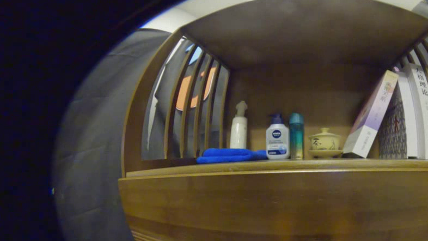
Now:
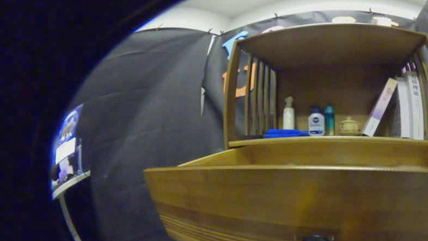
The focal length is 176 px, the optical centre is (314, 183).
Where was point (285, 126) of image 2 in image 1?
[233, 143]
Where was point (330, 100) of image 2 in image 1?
[298, 106]
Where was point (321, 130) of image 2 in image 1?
[284, 149]
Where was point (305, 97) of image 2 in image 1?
[264, 103]
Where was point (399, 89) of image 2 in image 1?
[401, 87]
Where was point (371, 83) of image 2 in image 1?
[355, 83]
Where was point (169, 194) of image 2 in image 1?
moved
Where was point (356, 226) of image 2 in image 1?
moved
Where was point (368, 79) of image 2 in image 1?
[350, 79]
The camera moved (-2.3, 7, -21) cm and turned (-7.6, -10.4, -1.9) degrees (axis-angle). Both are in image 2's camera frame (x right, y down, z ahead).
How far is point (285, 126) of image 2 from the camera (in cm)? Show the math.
Match in image 1: (233, 143)
Lens distortion: too large to triangulate
Depth ≈ 64.8 cm
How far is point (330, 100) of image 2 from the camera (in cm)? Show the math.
Match in image 1: (298, 106)
Lens distortion: too large to triangulate
Depth ≈ 63.0 cm
